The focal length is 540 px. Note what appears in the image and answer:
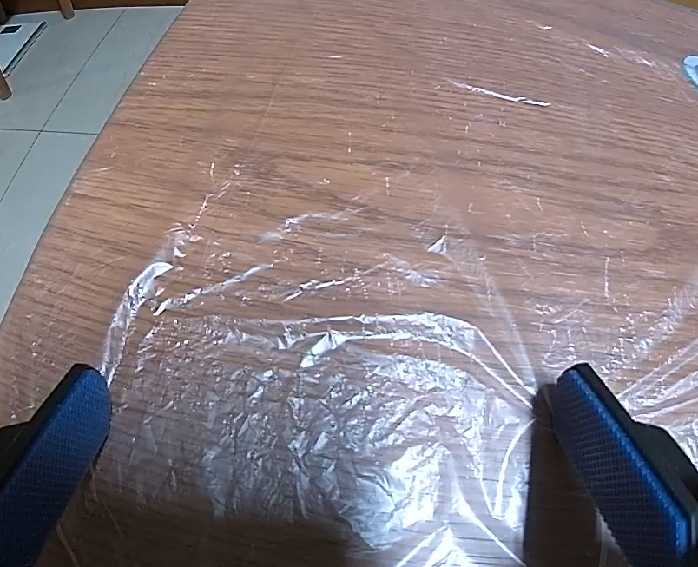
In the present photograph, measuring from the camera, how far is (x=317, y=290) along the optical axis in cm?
12.7

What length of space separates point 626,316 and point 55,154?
134.7 cm

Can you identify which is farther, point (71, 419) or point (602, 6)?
point (602, 6)

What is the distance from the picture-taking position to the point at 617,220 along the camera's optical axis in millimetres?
141

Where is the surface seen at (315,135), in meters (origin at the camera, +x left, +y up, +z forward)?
(0.010, 0.043, 0.152)

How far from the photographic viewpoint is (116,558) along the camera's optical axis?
0.304ft

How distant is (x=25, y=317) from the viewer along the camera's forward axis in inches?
4.67

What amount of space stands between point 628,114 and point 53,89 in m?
1.547

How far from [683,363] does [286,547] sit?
0.349 feet

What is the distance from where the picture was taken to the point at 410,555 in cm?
9.7

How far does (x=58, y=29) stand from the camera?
1.442 meters

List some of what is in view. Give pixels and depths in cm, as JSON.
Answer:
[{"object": "plastic bag", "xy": [335, 401], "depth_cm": 11.3}]

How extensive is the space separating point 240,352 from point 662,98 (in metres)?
0.178

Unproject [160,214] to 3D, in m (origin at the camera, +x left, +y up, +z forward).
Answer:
(0.051, 0.018, 0.136)

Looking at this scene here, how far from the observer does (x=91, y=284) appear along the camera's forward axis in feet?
0.407

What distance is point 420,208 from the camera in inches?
5.50

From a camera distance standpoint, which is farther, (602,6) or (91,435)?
(602,6)

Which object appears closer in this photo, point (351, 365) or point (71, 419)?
point (71, 419)
